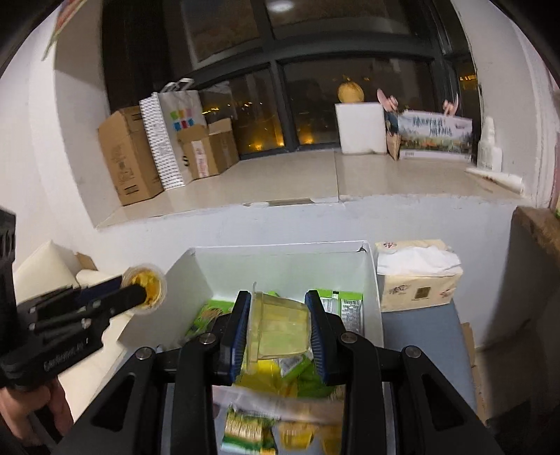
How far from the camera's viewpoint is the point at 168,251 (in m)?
0.584

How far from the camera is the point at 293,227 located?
441mm

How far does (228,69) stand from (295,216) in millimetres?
781

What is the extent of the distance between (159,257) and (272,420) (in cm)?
58.6

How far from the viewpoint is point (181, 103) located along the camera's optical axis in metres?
0.698

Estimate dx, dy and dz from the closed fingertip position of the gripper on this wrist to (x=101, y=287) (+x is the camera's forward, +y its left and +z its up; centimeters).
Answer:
(1.6, 16.1, -0.5)

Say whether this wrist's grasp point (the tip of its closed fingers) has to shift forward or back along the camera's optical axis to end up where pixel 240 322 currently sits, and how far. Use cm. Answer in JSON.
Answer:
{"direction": "back", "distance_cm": 4.3}

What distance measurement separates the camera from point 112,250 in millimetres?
684

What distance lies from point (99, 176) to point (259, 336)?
0.995m

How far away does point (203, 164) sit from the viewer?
752mm

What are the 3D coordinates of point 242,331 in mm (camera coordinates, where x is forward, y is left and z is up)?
(84, 14, -37)

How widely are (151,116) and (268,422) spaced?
0.915 metres

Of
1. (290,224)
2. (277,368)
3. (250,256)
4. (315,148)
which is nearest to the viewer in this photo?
(277,368)

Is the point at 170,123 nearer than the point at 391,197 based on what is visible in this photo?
No

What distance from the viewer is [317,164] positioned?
0.626 meters

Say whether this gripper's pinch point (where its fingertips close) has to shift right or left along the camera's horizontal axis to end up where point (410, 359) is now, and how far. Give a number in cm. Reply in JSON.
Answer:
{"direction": "right", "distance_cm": 4.5}

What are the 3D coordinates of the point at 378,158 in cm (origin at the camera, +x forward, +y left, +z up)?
(58.3, -31.9, 26.0)

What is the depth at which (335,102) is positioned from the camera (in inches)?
28.67

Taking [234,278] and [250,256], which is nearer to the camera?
[250,256]

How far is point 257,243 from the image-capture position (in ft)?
1.589

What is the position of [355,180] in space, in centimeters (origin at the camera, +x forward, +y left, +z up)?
(44.9, -17.9, 13.8)

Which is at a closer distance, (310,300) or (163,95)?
(310,300)

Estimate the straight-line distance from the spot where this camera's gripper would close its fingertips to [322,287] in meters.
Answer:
0.211

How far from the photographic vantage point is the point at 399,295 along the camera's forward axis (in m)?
0.269

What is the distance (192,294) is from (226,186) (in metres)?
0.360

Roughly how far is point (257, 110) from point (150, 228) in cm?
66.6

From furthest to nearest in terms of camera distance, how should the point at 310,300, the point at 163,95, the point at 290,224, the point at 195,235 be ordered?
the point at 163,95 > the point at 195,235 > the point at 290,224 > the point at 310,300
